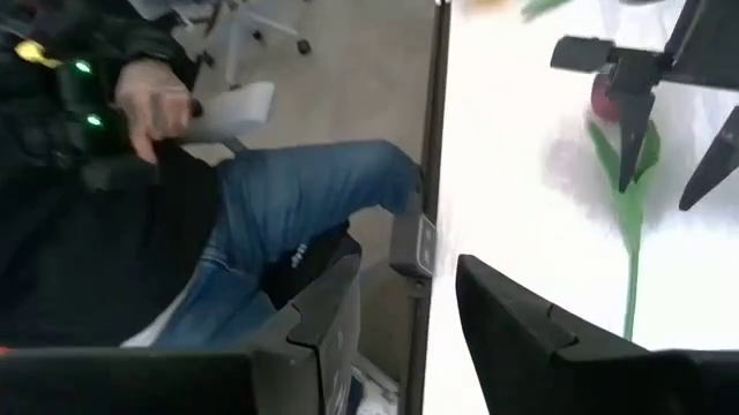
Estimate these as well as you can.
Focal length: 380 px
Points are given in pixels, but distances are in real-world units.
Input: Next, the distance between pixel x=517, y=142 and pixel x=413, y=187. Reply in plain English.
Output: The actual distance between pixel x=517, y=142 and pixel x=413, y=187 is close to 4.1 inches.
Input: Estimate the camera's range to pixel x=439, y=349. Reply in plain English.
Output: In this image, the depth of pixel x=439, y=349 is roughly 11.9 inches.
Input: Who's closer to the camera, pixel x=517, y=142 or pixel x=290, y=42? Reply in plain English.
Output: Pixel x=517, y=142 and pixel x=290, y=42 differ in depth, and the closer of them is pixel x=517, y=142.
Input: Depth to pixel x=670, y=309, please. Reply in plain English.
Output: In camera coordinates, pixel x=670, y=309 has a depth of 10.1 inches.
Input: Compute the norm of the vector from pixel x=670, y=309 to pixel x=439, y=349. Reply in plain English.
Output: The actual distance between pixel x=670, y=309 and pixel x=439, y=349 is close to 6.5 inches.
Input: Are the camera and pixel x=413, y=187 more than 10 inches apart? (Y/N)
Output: Y.
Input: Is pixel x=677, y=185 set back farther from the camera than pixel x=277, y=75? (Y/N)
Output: N.
